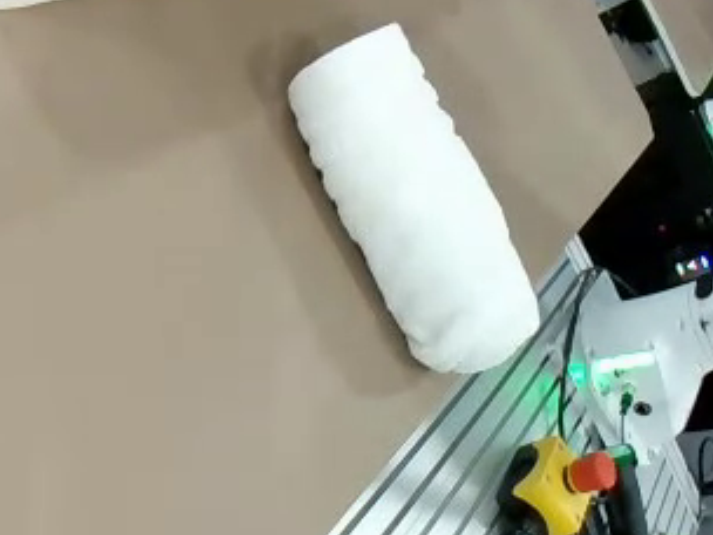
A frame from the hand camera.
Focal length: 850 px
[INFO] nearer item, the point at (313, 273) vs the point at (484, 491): The point at (313, 273)
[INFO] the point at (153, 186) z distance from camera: 41.9 centimetres
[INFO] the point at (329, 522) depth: 43.1 centimetres
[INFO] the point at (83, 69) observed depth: 40.9 centimetres
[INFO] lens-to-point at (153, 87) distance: 44.1 centimetres
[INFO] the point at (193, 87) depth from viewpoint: 46.5 centimetres
